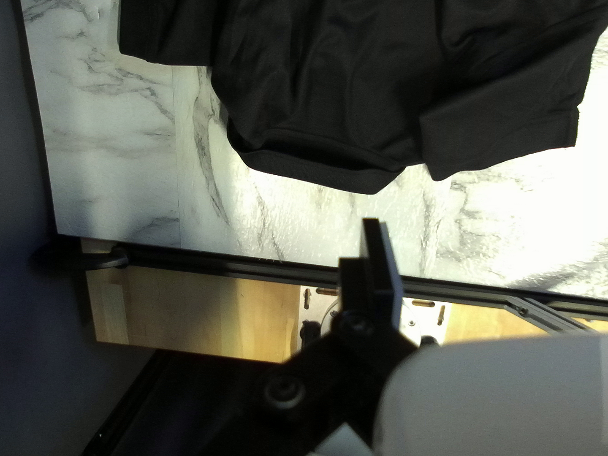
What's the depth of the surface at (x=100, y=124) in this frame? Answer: 52.4 cm from the camera.
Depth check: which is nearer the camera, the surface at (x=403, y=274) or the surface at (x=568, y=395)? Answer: The surface at (x=568, y=395) is nearer the lens.
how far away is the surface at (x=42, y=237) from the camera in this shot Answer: 57.9 cm.
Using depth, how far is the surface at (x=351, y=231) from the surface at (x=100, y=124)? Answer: About 30.8 cm, straight-line.
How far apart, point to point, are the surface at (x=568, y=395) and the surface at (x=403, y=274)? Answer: 48.7 cm or so.
